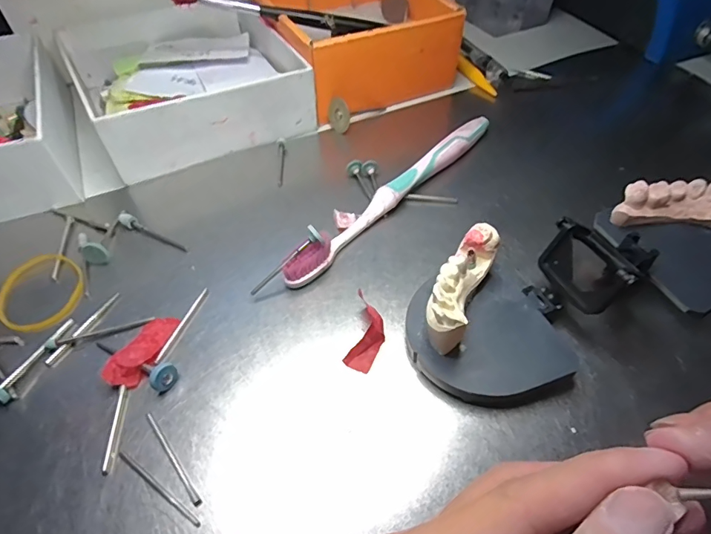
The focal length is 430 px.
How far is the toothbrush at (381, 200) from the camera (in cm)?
24.8
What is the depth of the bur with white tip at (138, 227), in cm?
23.3
